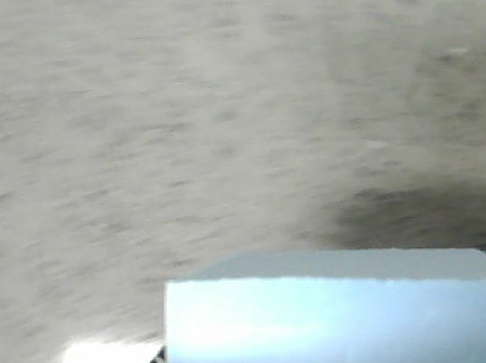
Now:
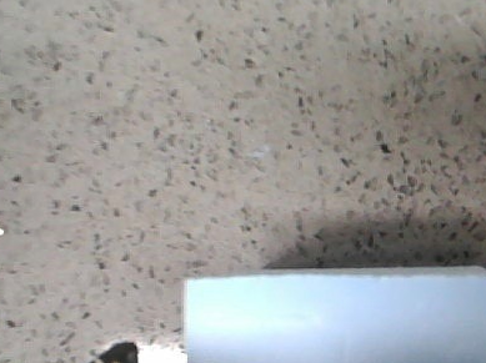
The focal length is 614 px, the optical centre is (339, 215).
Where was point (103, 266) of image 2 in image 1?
out of view
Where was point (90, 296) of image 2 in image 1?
out of view
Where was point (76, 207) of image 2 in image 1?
out of view
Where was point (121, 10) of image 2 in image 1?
out of view
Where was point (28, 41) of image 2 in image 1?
out of view
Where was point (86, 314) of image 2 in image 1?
out of view
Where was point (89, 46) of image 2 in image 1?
out of view
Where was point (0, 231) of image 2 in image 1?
out of view
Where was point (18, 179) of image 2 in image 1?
out of view
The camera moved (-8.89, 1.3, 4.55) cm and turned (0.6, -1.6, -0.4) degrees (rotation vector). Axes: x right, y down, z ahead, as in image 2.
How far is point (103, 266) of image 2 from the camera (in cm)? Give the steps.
In image 1: out of view, so can't triangulate
Estimated depth ≈ 17.2 cm
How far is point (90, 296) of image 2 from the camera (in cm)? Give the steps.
In image 1: out of view, so can't triangulate
Estimated depth ≈ 17.2 cm
